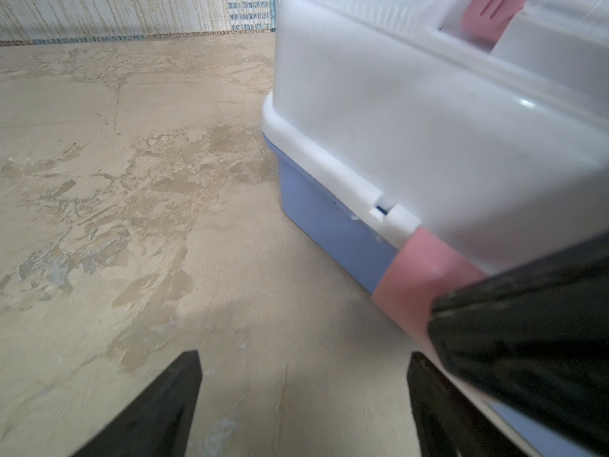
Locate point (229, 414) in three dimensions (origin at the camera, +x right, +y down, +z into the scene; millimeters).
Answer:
(-39, 89, 134)

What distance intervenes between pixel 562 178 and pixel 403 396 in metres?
0.124

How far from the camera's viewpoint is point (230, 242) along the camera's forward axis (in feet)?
0.615

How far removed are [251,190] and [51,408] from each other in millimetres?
166

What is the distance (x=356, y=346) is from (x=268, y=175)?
5.72 inches

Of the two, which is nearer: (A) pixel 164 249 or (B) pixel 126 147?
(A) pixel 164 249

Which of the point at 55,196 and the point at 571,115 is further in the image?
the point at 55,196

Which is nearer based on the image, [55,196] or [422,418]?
[422,418]

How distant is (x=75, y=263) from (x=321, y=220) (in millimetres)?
169

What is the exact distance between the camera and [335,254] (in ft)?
0.576

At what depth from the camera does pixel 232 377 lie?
142 millimetres

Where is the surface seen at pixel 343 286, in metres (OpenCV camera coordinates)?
(0.026, 0.036, 0.174)

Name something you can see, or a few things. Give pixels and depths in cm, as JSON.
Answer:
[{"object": "pink latch", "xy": [417, 277], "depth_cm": 7.8}, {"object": "closed toolbox", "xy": [424, 118], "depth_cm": 7.9}]

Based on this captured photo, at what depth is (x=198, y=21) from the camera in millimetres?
394

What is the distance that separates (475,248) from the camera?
9.0cm

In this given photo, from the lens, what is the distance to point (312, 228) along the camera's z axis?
7.05 inches

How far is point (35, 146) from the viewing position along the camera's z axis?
0.234m

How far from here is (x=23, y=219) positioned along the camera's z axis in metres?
0.190
